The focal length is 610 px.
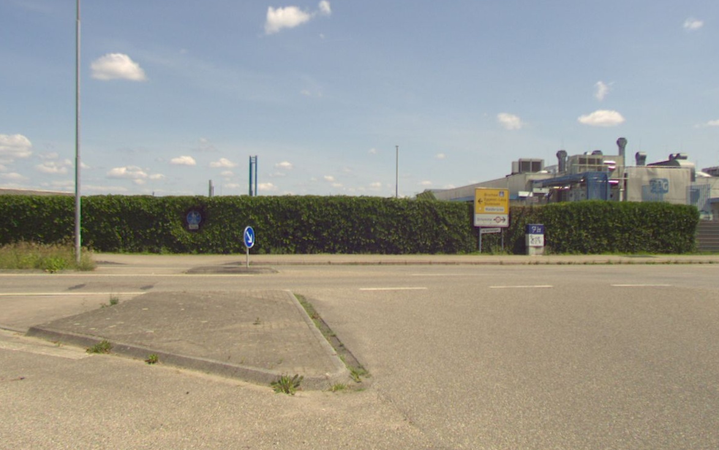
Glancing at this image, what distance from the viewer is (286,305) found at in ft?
34.9

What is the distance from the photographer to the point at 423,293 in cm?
1323

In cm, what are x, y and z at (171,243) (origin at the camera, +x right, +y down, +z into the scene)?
(-804, 77, 2592)

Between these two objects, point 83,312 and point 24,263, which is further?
point 24,263

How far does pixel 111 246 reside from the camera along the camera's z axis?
25634 millimetres

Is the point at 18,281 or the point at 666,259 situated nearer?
the point at 18,281

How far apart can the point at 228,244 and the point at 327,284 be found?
11.9 meters

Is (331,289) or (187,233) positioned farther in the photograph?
(187,233)

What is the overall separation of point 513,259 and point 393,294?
53.6ft

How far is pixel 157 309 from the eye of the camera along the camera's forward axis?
31.7ft

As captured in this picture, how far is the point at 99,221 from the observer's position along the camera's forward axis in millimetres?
25444

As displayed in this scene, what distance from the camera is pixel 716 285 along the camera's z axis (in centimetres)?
1595

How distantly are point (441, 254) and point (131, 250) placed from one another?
1353 cm

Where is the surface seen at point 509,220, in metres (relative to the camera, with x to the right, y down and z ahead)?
(6.89, -0.21, 28.42)

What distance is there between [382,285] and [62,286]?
7.61 meters

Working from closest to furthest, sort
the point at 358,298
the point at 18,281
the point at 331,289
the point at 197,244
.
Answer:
the point at 358,298
the point at 331,289
the point at 18,281
the point at 197,244

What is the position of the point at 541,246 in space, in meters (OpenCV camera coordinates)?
(8.34, 0.95, 28.39)

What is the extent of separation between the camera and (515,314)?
10076 millimetres

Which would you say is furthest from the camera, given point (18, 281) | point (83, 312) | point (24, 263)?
point (24, 263)

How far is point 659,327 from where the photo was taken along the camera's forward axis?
8.75 meters

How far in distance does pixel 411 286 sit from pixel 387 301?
3.28 metres

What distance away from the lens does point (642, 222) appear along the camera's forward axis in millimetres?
30347

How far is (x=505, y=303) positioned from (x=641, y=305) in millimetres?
2341
